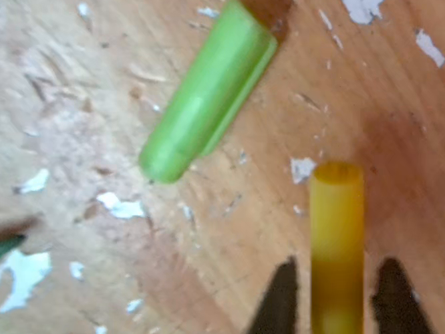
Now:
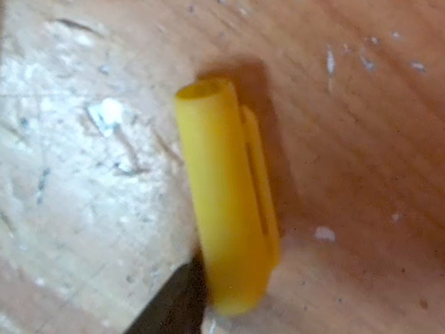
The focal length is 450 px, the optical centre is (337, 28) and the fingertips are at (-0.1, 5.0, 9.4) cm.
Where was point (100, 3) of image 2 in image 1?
[334, 92]
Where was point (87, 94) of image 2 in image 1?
[295, 150]
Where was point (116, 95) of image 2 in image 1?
[314, 157]
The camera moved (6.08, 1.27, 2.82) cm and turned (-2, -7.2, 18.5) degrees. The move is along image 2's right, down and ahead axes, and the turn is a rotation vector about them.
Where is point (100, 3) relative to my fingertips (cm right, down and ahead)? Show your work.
Match in image 1: (334, 92)
Lens distortion: small
With the camera's turn undone = (334, 92) rotated by (2, 7.2, -18.5) degrees = (408, 65)
Disparity in x = 408 - 100 = 308 px
Pixels from centre = 408 - 337 = 71 px
Depth = (focal length * move right - pixels from centre * move ahead) / disparity = (450 * 6.08 - 71 * 2.82) / 308 = (2736 - 200.22) / 308 = 2535.78 / 308 = 8.2 cm
Right of the camera = (x - centre x) * depth / focal length = (100 - 337) * 8.2 / 450 = -4.3 cm
Down from the camera = (y - centre y) * depth / focal length = (3 - 28) * 8.2 / 450 = -0.5 cm
Offset = (right, down, depth) - fingertips = (-4.3, -0.5, 8.2) - (-0.1, 5.0, 9.4) = (-4.2, -5.5, -1.2) cm
Would the fingertips close on that exact spot? no
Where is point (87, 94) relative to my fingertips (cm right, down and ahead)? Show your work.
Match in image 1: (295, 150)
Lens distortion: small
With the camera's turn undone = (295, 150) rotated by (2, 7.2, -18.5) degrees = (389, 132)
Disparity in x = 389 - 87 = 302 px
Pixels from centre = 389 - 337 = 52 px
Depth = (focal length * move right - pixels from centre * move ahead) / disparity = (450 * 6.08 - 52 * 2.82) / 302 = (2736 - 146.64) / 302 = 2589.36 / 302 = 8.6 cm
Right of the camera = (x - centre x) * depth / focal length = (87 - 337) * 8.6 / 450 = -4.8 cm
Down from the camera = (y - centre y) * depth / focal length = (94 - 28) * 8.6 / 450 = 1.3 cm
Offset = (right, down, depth) - fingertips = (-4.8, 1.3, 8.6) - (-0.1, 5.0, 9.4) = (-4.7, -3.7, -0.8) cm
Would the fingertips close on that exact spot? no
